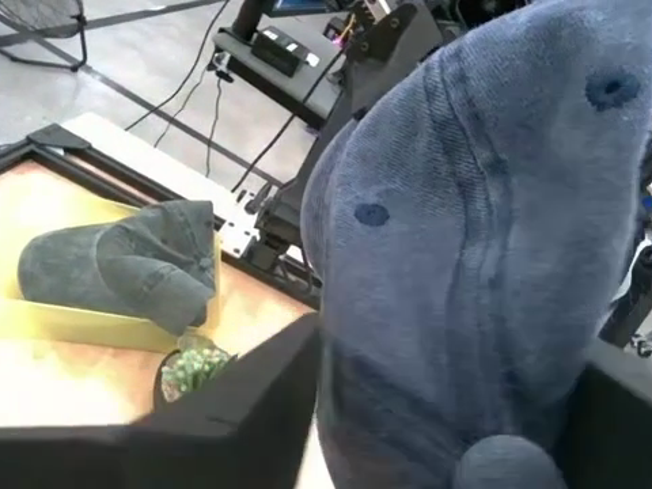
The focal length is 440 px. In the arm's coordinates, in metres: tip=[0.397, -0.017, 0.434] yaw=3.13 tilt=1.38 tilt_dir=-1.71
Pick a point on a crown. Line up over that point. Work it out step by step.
Crown: pixel (478, 232)
Spot straight below the gripper: below the image
Error right in the image ≈ -0.010 m
Error up in the image ≈ -0.011 m (measured in the arm's xy plane; from this camera angle, the point appears above the landing spot)
Image right, in the arm's axes = (cos(yaw), sin(yaw)) = (cos(3.13), sin(3.13)) = (-1.000, 0.012)
Image up, in the arm's axes = (-sin(yaw), cos(yaw)) = (-0.012, -1.000)
Move = error right × image right + error up × image up = -0.010 × (-1.000, 0.012) + (-0.011) × (-0.012, -1.000) = (0.010, 0.011) m
Target = tip + move = (0.397, -0.017) + (0.010, 0.011) = (0.407, -0.006) m
Length of the move = √(0.010² + 0.011²) = 0.015 m
Lined up before moving (within 0.02 m)? 0.015 < 0.02, so yes
